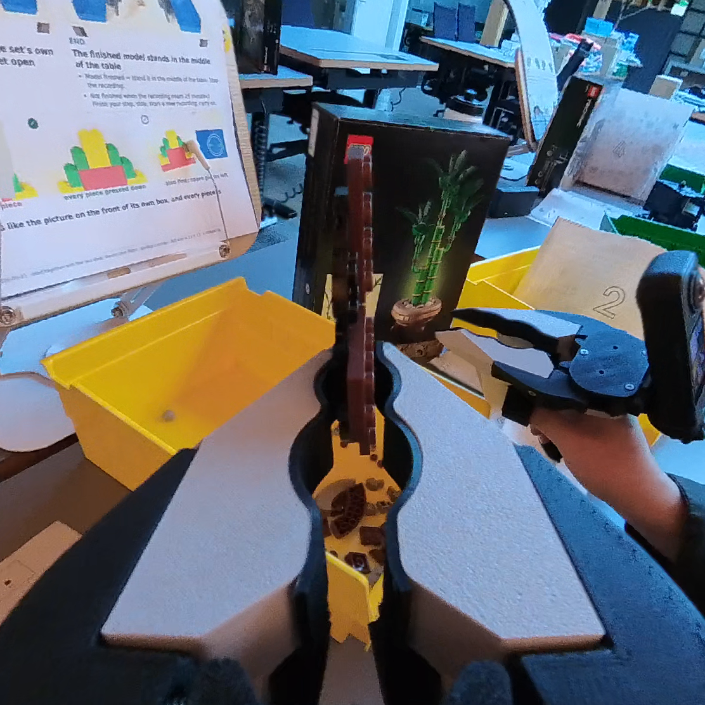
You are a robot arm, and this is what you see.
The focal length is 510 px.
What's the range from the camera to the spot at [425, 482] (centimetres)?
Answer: around 8.6 centimetres
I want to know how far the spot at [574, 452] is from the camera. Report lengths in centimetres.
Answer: around 37.2 centimetres
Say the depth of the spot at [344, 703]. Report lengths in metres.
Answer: around 0.307 metres
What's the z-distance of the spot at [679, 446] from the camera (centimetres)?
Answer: around 59.5 centimetres
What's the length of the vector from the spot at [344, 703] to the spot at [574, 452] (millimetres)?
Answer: around 236 millimetres
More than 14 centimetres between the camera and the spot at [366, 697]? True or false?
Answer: true
